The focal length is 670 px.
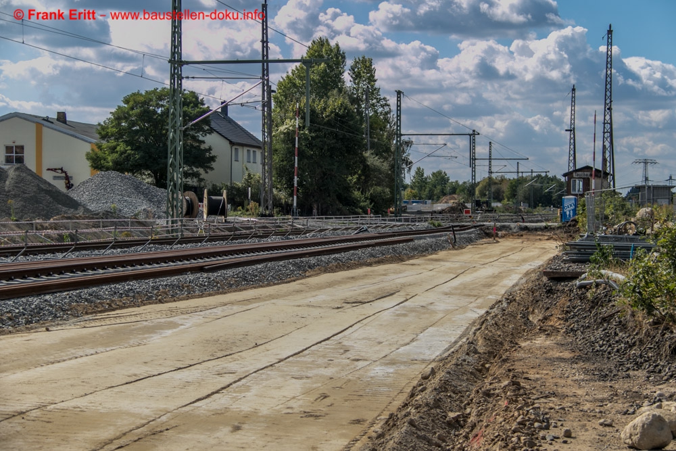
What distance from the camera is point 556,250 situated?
34.7m

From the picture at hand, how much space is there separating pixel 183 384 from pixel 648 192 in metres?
17.5

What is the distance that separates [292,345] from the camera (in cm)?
1049

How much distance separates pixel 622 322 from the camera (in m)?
9.55

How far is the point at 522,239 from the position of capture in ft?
147

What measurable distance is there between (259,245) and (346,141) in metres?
40.6

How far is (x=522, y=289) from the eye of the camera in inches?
679

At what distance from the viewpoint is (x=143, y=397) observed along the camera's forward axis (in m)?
7.26

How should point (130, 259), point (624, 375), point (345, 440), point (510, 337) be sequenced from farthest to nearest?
point (130, 259) → point (510, 337) → point (624, 375) → point (345, 440)

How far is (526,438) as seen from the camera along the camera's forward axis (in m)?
5.62

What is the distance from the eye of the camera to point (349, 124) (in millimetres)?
65500

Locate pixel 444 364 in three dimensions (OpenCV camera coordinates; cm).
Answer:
(147, 192, 930)

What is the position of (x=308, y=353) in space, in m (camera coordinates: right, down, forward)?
(-0.43, 1.90, 9.93)

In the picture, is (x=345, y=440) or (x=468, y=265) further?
(x=468, y=265)

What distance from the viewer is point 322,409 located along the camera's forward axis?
7199mm

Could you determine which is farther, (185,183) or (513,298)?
(185,183)

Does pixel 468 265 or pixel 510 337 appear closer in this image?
pixel 510 337

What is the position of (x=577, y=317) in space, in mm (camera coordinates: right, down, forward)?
(4074, 1563, 11422)

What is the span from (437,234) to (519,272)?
551 inches

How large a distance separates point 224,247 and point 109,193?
83.4ft

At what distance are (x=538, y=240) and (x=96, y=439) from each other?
40.9 meters

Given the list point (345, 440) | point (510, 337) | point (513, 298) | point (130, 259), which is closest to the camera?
point (345, 440)

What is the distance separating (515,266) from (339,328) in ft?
53.7
